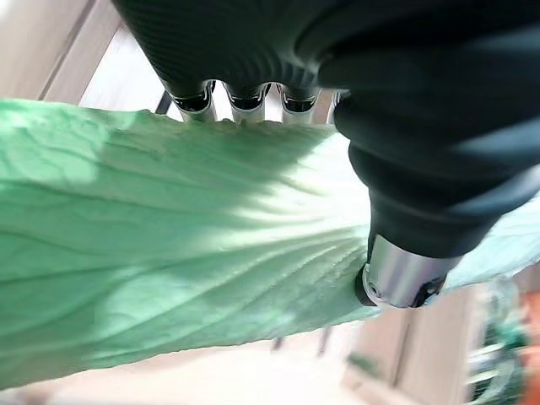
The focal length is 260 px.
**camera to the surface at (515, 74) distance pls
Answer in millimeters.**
It's 35 mm away.

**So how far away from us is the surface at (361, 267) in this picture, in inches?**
Estimated at 4.6 in.

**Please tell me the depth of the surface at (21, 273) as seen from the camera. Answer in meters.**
Maybe 0.090 m.

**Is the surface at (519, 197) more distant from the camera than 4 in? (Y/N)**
N

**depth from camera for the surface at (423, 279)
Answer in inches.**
About 2.7 in from the camera.

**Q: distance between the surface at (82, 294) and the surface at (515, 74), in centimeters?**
It comes to 12.4 cm.

